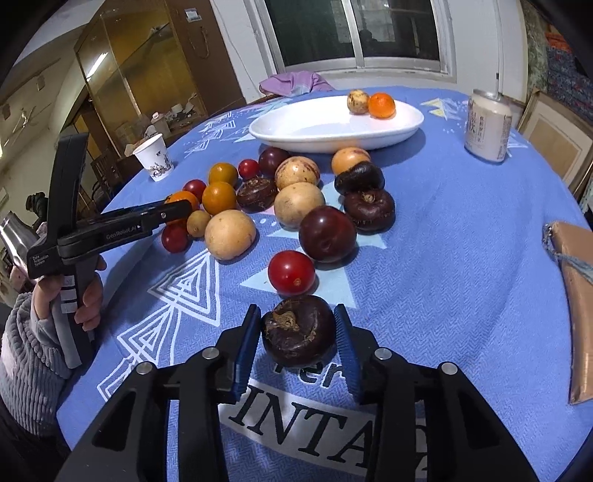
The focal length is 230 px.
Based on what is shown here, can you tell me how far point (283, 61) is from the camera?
1.151 meters

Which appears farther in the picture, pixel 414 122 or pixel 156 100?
pixel 156 100

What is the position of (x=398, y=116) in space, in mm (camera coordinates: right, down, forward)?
(164, -220, 296)

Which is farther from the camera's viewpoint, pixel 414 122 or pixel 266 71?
pixel 266 71

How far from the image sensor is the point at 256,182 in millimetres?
224

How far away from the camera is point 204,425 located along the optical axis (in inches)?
1.74

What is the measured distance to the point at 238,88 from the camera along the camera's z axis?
122.3 cm

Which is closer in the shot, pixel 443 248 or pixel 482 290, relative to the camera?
pixel 482 290

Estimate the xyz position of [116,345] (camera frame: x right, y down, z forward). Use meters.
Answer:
(-0.175, 0.089, 0.154)

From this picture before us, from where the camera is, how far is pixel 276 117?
350 millimetres

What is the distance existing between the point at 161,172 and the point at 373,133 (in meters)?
0.403

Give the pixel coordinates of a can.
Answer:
(488, 126)

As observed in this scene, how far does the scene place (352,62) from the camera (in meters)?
1.023

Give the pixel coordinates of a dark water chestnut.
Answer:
[298, 331]

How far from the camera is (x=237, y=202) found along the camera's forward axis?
0.228m

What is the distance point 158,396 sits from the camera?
5.6 centimetres

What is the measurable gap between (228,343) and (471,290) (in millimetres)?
151

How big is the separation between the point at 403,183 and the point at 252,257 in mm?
164

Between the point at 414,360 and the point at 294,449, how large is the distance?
82 mm
